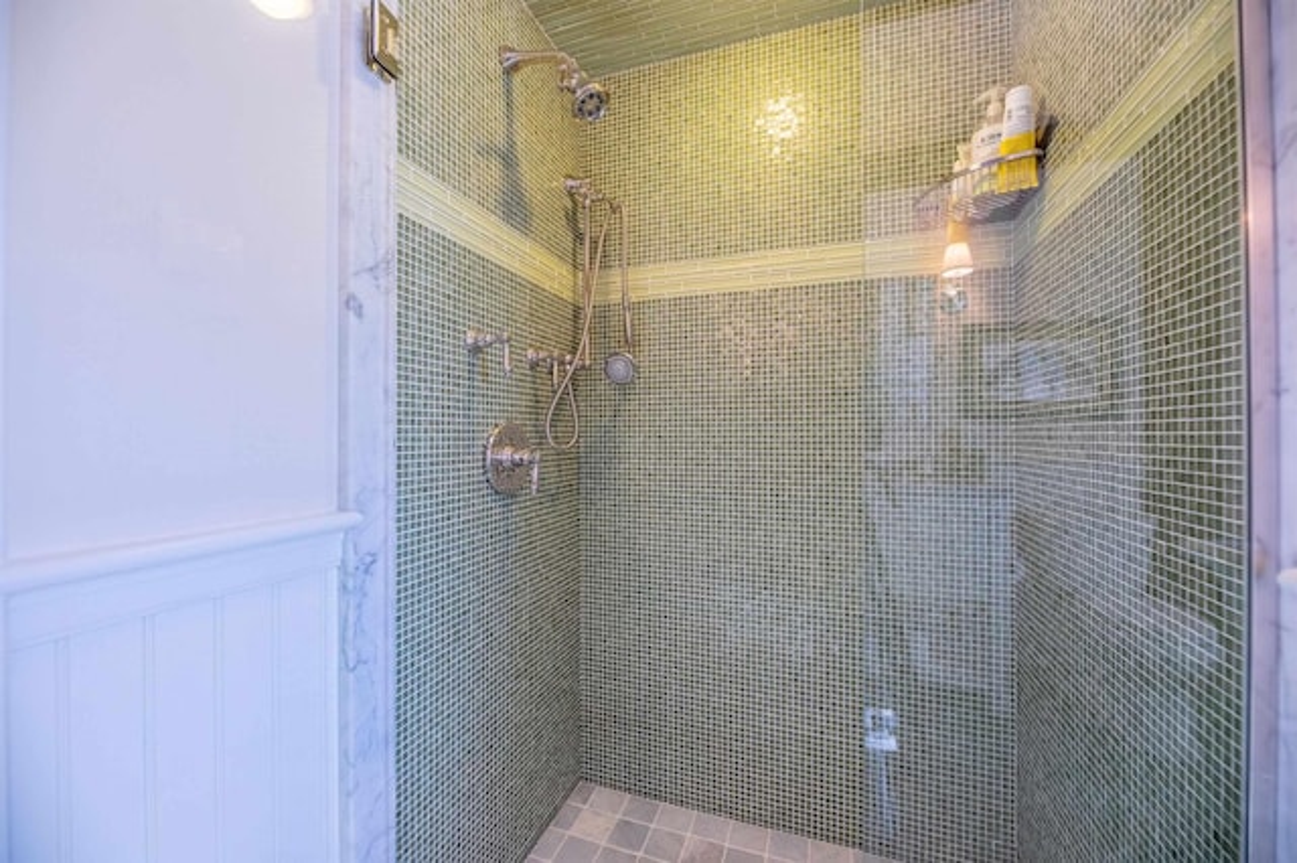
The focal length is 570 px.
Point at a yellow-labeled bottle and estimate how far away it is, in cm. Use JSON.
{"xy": [1018, 142], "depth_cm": 108.3}
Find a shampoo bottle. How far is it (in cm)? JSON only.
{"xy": [987, 140], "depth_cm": 112.8}
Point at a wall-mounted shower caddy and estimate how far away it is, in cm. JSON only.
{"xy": [979, 203], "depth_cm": 117.4}
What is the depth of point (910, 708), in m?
1.260
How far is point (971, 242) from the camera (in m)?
1.236
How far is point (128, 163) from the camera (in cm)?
65.0
